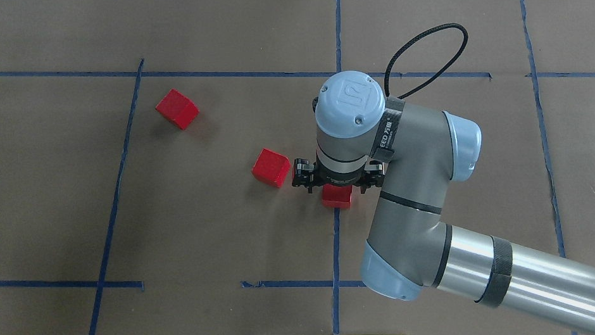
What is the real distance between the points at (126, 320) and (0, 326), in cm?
20.5
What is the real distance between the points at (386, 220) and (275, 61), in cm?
50.5
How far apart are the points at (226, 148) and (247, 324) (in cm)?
31.3
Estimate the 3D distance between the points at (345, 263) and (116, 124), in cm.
51.2
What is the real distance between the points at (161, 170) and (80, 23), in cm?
38.7
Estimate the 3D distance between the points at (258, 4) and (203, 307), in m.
0.609
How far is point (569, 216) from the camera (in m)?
0.797
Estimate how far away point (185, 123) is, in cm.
84.8
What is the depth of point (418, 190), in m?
0.497
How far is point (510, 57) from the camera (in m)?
0.918
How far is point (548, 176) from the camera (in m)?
0.824
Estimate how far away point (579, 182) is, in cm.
82.1
